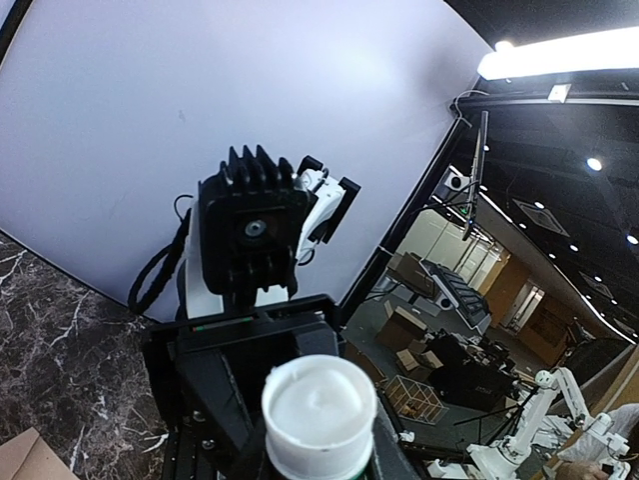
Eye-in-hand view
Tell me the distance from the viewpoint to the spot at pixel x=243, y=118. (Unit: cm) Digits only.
63.0

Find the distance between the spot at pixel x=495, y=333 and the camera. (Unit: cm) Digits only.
489.2

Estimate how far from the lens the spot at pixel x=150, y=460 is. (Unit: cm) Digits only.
35.8

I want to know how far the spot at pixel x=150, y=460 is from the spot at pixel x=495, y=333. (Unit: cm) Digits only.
568.8

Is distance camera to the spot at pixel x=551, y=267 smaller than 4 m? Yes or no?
no

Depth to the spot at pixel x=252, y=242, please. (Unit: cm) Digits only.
12.6

